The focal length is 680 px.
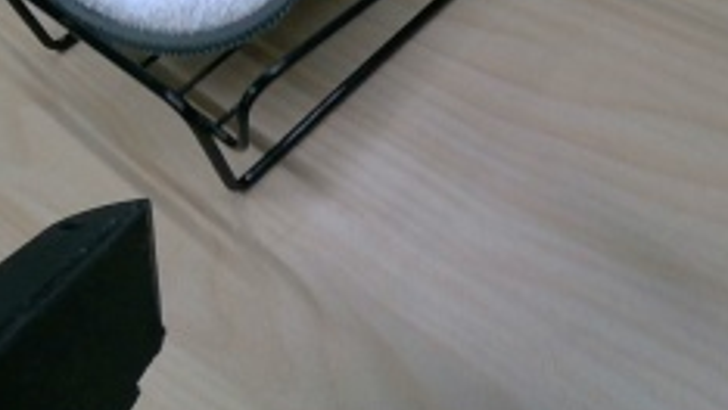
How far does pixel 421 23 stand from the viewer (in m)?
0.242

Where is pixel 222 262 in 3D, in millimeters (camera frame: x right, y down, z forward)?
(-42, 17, 205)

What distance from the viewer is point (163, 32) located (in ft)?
0.623

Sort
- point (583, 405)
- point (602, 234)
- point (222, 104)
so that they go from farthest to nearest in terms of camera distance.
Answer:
point (222, 104) > point (602, 234) > point (583, 405)

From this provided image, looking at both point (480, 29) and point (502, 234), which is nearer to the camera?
point (502, 234)

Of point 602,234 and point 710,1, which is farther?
point 710,1

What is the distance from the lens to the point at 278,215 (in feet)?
0.691

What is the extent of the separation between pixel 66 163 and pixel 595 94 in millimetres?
178

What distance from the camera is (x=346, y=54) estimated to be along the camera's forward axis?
0.240m

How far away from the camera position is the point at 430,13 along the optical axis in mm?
243

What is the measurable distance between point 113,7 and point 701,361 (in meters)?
0.186

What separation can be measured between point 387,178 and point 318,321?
5.0 centimetres

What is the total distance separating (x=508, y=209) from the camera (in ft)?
0.658

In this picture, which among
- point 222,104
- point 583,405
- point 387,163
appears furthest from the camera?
point 222,104

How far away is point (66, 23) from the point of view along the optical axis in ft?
0.673

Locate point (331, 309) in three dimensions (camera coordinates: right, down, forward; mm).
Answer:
(-9, 29, 193)

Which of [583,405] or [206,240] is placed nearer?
[583,405]

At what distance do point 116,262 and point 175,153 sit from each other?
154 mm

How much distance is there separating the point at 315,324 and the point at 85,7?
11.2 cm

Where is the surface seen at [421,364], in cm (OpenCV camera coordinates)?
(1.6, 4.2, 18.1)

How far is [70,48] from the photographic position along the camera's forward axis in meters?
0.261

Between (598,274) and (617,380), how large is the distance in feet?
0.097

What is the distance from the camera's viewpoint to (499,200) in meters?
0.203
